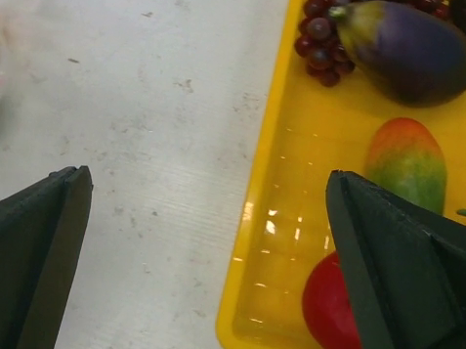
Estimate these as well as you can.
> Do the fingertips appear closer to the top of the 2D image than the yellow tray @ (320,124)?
No.
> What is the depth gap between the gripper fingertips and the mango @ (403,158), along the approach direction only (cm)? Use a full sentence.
Along the tool axis, the mango @ (403,158) sits beyond the tool tip by 10.2 centimetres.
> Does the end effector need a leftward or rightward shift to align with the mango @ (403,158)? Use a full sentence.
For alignment with the mango @ (403,158), the direction of travel is right.
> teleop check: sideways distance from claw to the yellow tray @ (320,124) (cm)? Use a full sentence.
Measured left/right from the fingertips, the yellow tray sits 10.1 centimetres right.
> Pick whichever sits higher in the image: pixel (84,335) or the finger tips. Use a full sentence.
In the image, the finger tips appear higher than pixel (84,335).
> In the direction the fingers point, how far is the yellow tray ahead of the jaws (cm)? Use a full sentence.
Depth-wise, along the approach, the yellow tray lies in front of the fingers by 17.0 centimetres.
